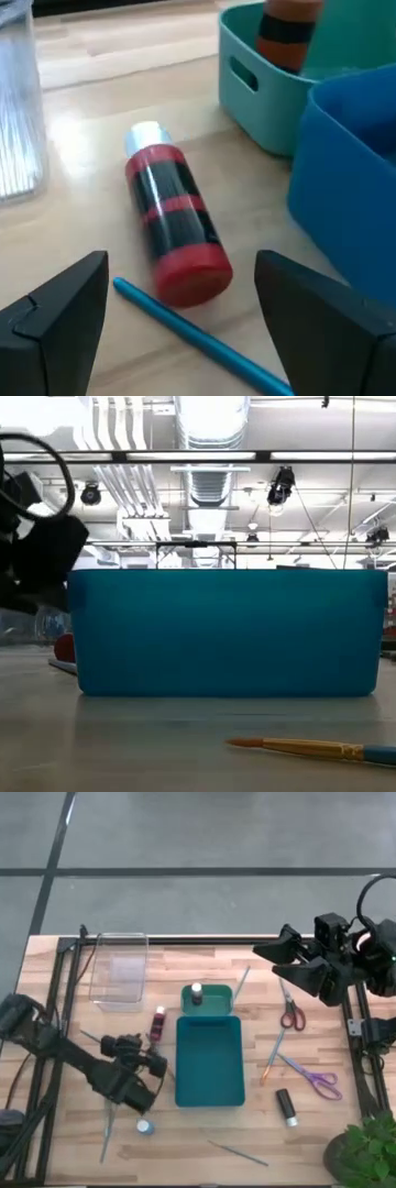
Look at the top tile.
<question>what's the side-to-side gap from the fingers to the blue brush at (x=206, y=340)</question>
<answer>right 1.2 cm</answer>
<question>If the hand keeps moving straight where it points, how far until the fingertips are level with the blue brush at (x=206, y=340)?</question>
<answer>about 2.2 cm</answer>
